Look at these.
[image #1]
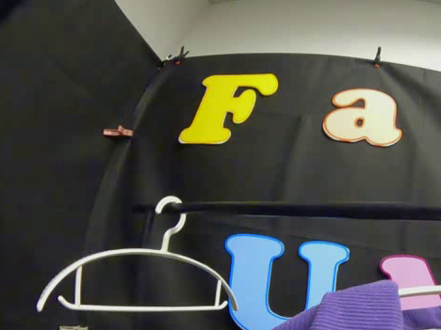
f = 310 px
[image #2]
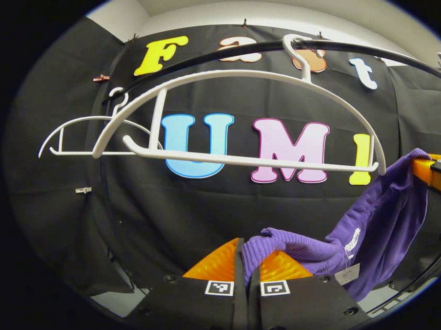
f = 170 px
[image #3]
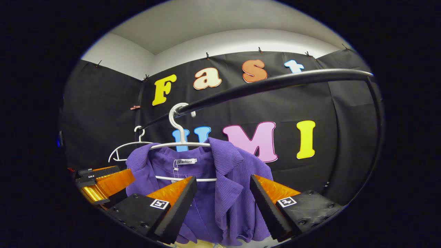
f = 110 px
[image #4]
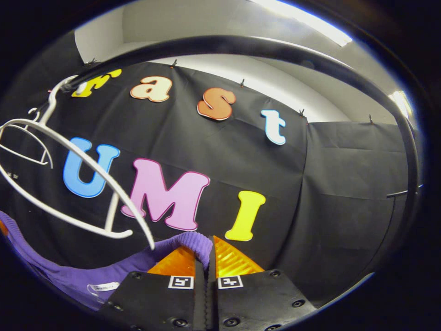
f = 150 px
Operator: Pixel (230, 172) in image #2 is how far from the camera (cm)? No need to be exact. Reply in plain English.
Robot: Its depth is about 61 cm.
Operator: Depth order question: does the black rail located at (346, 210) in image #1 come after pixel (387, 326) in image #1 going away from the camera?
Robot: yes
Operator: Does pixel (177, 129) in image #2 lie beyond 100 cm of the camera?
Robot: no
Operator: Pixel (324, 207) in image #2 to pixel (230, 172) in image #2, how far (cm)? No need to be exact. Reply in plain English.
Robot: ~41 cm
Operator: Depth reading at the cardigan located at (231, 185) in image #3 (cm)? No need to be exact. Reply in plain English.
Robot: Roughly 16 cm.
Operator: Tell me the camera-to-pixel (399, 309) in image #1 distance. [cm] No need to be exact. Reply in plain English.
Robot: Around 14 cm.
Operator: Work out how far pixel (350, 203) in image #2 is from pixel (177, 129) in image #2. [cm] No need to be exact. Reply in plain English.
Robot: I get 82 cm.
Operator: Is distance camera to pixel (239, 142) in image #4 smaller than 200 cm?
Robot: yes
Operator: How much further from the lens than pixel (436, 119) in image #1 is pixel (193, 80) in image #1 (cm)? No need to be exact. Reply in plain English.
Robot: The gap is 47 cm.
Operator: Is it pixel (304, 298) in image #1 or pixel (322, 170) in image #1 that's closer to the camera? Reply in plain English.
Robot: The nearer one is pixel (304, 298) in image #1.
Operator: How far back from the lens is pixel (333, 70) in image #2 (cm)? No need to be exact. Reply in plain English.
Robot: Maybe 54 cm.
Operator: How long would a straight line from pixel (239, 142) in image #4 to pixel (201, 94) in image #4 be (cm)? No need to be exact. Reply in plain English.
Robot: About 37 cm, straight-line.
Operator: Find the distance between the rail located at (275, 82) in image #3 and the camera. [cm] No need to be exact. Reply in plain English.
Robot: Looks like 11 cm.
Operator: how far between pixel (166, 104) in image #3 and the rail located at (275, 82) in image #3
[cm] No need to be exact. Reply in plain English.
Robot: approx 89 cm
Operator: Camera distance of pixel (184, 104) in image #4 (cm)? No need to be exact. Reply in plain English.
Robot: Its depth is about 66 cm.
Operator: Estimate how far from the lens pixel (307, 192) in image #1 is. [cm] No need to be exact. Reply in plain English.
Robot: Its depth is about 75 cm.
